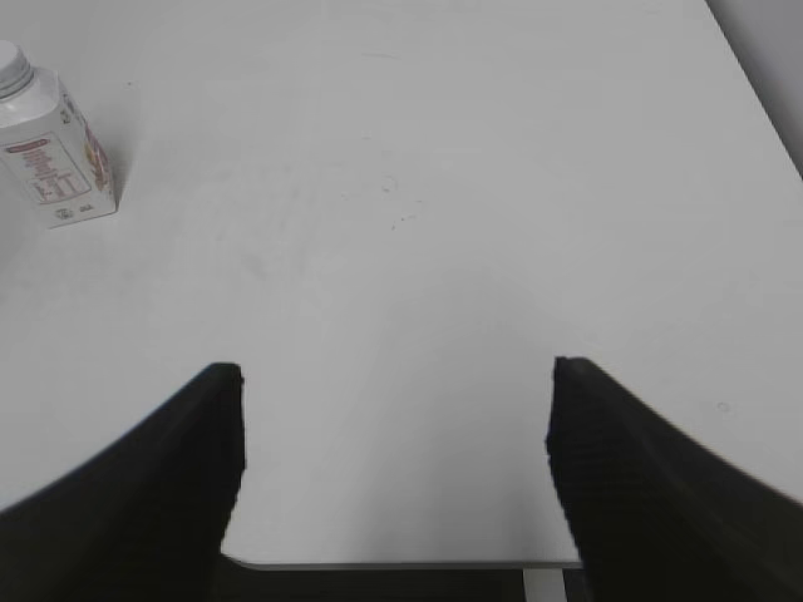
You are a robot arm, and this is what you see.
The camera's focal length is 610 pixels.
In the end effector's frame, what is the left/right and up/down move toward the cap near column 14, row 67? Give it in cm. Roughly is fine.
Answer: To center the cap near column 14, row 67 on the tool axis, the gripper moves 22 cm to the left and 4 cm up.
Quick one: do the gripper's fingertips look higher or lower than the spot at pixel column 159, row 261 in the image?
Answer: The gripper's fingertips are lower in the image.
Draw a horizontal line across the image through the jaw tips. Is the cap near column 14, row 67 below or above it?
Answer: In the image, the cap near column 14, row 67 is above the jaw tips.
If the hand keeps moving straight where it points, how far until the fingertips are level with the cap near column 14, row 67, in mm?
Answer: Estimated 293 mm.
